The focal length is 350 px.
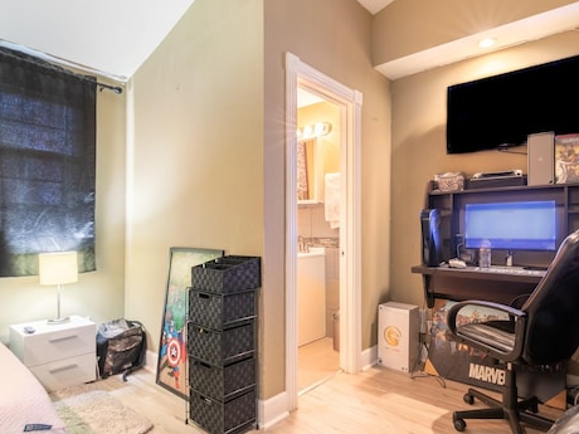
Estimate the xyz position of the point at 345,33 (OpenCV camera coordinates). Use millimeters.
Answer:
(453, -1435, 2734)

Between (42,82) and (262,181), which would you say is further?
(42,82)

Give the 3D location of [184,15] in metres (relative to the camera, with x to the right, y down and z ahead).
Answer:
(-0.77, -1.51, 2.76)

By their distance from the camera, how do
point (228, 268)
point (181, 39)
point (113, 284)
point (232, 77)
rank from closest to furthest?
1. point (228, 268)
2. point (232, 77)
3. point (181, 39)
4. point (113, 284)

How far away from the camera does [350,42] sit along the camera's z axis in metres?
2.78

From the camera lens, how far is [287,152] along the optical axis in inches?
87.9

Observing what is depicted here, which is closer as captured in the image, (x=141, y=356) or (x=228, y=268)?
(x=228, y=268)

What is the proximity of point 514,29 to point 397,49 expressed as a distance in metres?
0.86

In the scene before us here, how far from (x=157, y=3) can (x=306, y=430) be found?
9.94 ft

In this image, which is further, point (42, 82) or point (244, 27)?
point (42, 82)

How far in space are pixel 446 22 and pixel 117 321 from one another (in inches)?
143

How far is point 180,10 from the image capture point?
2740mm

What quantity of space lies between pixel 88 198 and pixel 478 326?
317 cm

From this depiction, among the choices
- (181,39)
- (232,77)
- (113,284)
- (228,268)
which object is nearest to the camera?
(228,268)

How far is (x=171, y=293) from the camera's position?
8.98 ft

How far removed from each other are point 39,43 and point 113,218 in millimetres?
1400

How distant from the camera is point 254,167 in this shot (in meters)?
2.15

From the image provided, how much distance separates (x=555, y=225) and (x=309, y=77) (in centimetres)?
200

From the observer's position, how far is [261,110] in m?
2.12

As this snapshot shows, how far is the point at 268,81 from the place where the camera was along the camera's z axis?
7.01 ft

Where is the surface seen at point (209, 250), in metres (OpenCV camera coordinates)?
(-0.53, 0.24, 2.44)

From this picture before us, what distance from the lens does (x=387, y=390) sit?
2406 millimetres

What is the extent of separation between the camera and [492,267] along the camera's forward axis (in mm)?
2423
